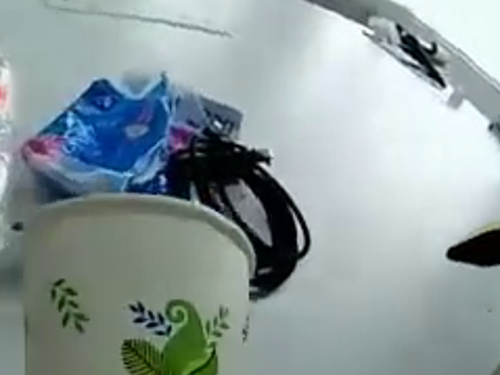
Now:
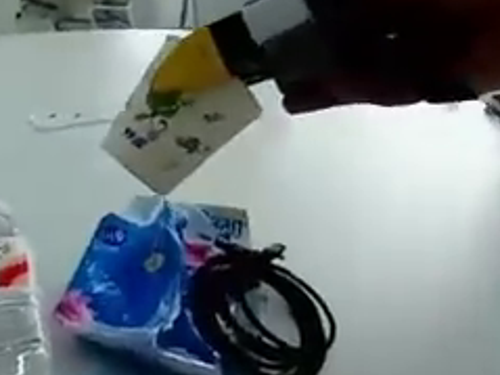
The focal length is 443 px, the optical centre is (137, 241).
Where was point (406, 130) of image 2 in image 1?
[411, 113]
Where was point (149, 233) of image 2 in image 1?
[138, 105]
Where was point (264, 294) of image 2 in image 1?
[243, 193]
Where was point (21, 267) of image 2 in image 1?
[1, 93]
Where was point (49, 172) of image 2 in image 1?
[49, 42]
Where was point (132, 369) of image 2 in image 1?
hidden
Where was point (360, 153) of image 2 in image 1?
[362, 114]
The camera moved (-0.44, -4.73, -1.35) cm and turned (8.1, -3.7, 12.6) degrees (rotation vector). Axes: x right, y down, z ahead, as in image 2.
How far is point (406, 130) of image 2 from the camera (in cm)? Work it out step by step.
In image 1: (411, 113)
Lens distortion: too large to triangulate
Estimated depth ~ 74.5 cm
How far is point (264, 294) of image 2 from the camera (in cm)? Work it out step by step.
In image 1: (243, 193)
Lens distortion: small
With the camera's turn undone = (243, 193) rotated by (-8.1, 3.7, -12.6) degrees = (266, 230)
Disparity in y = 230 - 294 = -64 px
Pixels from centre = 230 - 241 = -11 px
Depth = (focal length * move down - pixels from centre * move ahead) / disparity = (443 * (-4.73) - (-11) * (-1.35)) / (-64) = (-2095.39 - 14.85) / (-64) = -2110.24 / (-64) = 33.0 cm
